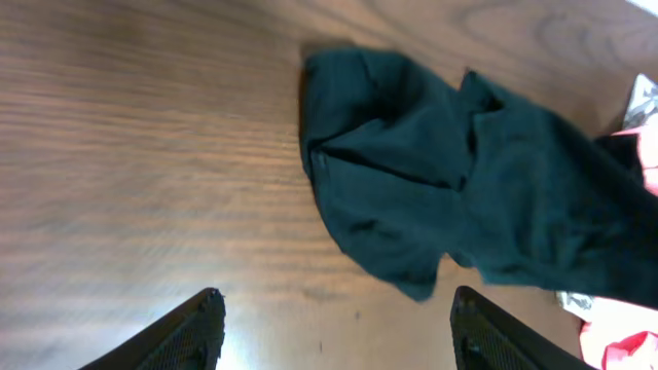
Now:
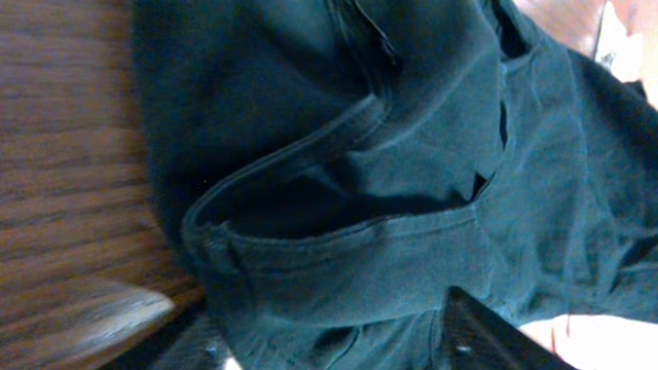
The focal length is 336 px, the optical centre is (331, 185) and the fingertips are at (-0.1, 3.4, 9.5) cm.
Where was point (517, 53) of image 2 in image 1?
[492, 109]
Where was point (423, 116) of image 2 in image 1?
[400, 127]
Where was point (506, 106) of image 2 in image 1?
[477, 137]
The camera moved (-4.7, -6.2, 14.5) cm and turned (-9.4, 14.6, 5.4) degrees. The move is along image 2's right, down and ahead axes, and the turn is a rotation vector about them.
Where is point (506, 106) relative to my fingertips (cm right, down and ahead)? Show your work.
Match in image 1: (477, 137)
Lens distortion: small
Without the rotation = (477, 137) rotated by (9.4, -14.6, -5.4) degrees = (380, 75)
Shift in x = 380 - 506 = -126 px
Pixels from centre = 380 - 331 = 49 px
Depth = (focal length × move right - pixels from centre × move ahead) / shift = (336 × (-4.7) - 49 × 14.5) / (-126) = (-1579.2 - 710.5) / (-126) = -2289.7 / (-126) = 18.2 cm
Right of the camera ≈ 9.6 cm
Down from the camera ≈ -4.4 cm
Offset = (right, down, depth) - fingertips = (9.6, -4.4, 18.2) - (-0.1, 3.4, 9.5) = (9.7, -7.8, 8.7) cm
If I closed now, would that point be between the fingertips? no
